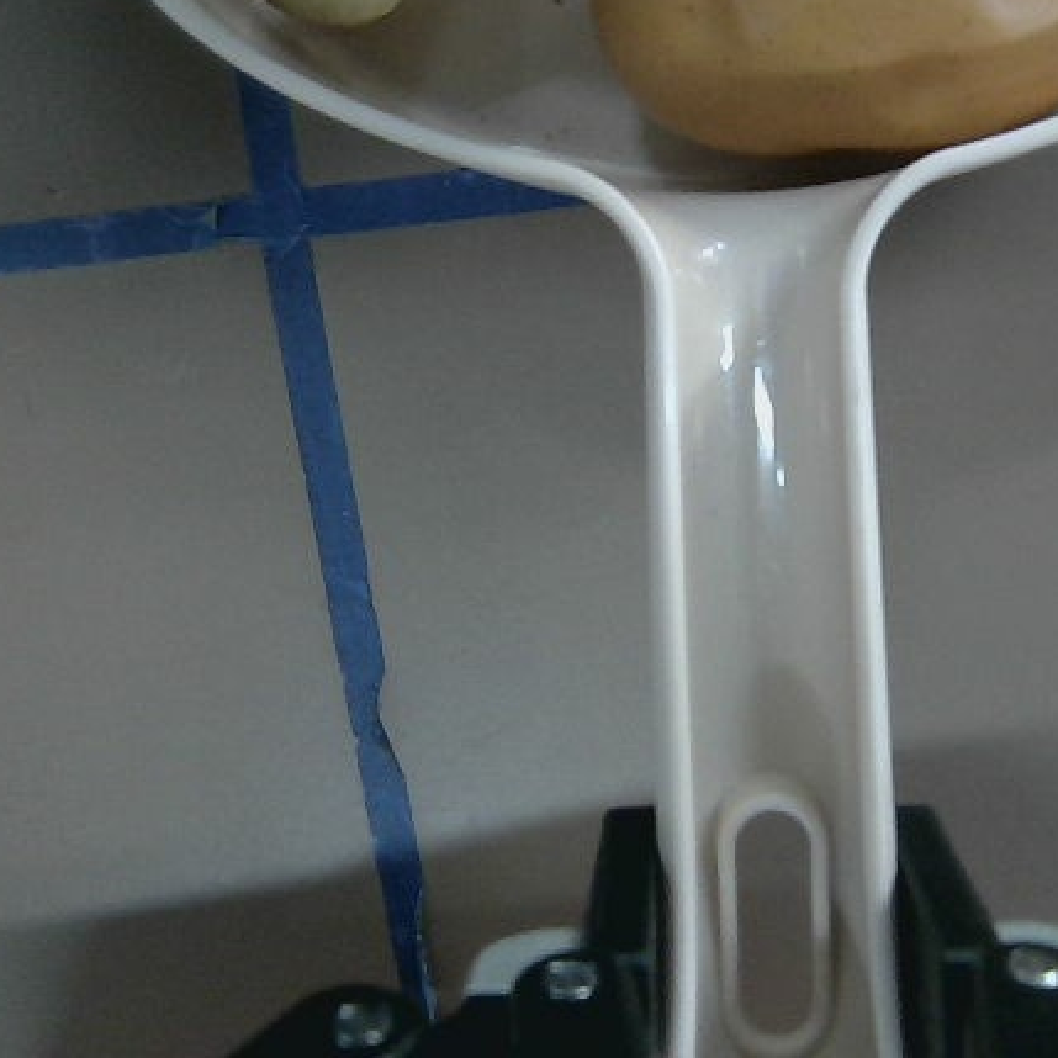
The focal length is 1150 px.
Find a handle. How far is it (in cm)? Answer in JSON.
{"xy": [758, 344], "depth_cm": 15.2}
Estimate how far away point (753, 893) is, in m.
0.144
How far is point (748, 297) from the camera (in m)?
0.152
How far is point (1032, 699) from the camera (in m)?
0.253
